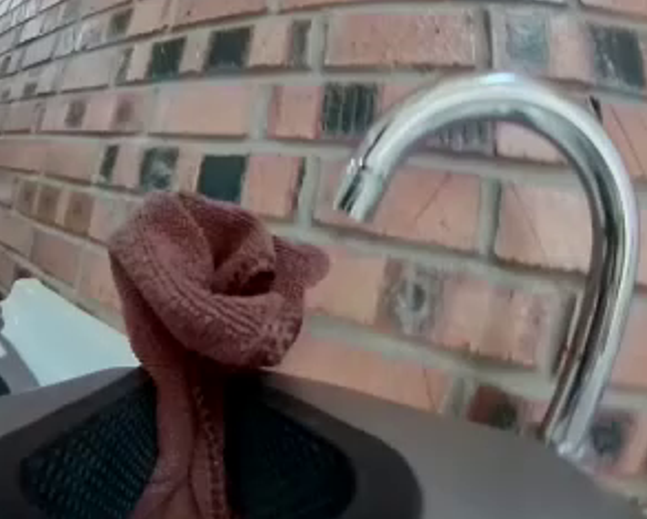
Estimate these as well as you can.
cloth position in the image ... 197,372
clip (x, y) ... No clip in view.
